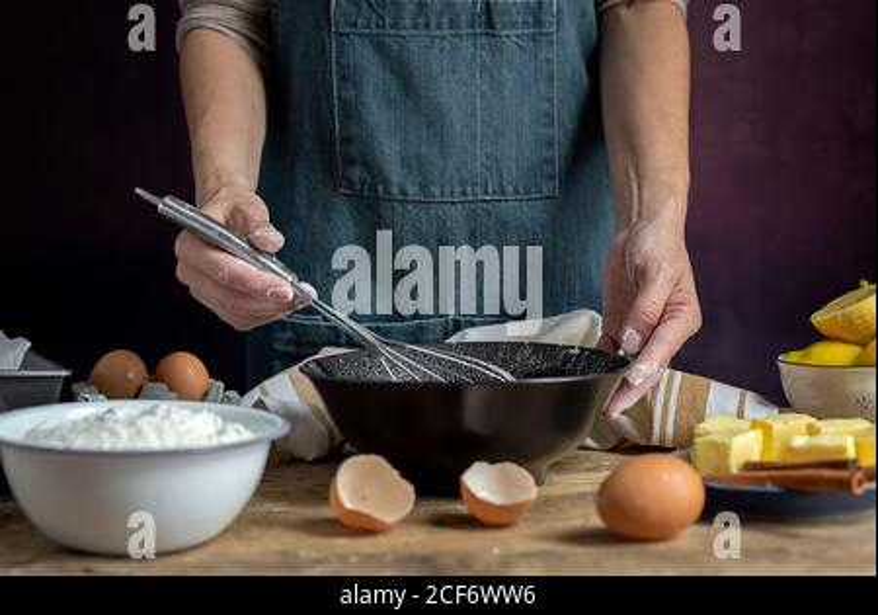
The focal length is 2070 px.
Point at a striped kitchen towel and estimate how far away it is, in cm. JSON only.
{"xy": [576, 330], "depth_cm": 150.4}
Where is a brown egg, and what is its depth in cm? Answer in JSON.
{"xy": [650, 498], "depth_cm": 115.0}
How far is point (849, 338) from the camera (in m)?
1.359
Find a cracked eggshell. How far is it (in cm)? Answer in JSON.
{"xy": [369, 494], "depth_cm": 120.1}
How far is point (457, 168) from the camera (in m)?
1.666
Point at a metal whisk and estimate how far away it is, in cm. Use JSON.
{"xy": [369, 340], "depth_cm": 133.3}
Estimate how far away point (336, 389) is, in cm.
125.9
